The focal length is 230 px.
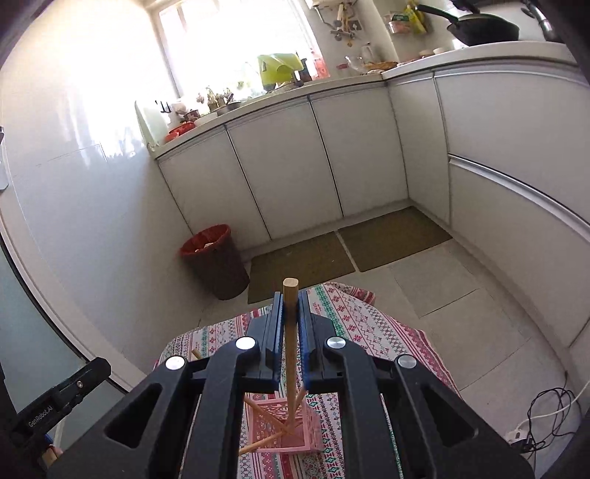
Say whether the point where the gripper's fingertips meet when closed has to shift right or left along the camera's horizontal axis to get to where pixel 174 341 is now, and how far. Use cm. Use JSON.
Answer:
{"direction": "left", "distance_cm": 32.5}

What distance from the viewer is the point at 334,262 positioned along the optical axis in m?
1.04

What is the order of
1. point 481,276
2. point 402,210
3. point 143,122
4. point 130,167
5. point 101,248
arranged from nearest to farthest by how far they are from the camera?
point 101,248
point 481,276
point 130,167
point 143,122
point 402,210

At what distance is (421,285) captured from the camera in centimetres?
74.5

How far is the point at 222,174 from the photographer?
1.03 metres

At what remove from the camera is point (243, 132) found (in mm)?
943

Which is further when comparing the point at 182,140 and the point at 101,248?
the point at 182,140

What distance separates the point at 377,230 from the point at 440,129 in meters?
0.63

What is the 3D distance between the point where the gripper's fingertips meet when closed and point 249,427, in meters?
0.22

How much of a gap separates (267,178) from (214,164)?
26.7cm

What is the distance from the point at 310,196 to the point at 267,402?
99.7cm

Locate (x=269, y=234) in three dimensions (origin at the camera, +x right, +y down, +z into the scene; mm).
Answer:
(-116, -46, 1224)

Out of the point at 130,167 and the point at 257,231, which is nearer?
the point at 130,167

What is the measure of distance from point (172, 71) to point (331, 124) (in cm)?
136.4

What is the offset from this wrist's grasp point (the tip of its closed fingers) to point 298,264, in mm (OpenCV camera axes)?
(33, 67, 995)

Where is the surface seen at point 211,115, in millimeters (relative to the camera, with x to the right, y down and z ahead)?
(-452, -726, 1086)

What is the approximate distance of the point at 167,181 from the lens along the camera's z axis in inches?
40.14

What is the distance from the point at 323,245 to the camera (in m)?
1.19

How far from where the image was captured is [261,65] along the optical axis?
1.01 metres

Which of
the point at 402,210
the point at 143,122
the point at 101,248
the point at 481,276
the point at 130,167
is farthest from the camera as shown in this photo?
the point at 402,210

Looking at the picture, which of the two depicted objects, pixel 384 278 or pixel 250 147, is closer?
pixel 384 278

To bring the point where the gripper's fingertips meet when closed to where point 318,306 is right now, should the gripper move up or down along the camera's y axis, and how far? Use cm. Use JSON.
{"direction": "down", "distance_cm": 10.4}

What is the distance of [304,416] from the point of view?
0.21 metres

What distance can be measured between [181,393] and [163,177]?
47.18 inches

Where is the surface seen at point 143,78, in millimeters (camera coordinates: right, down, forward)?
(-884, -988, 863)

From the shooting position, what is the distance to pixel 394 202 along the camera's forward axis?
46.16 inches

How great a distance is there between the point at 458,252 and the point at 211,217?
1.21 m
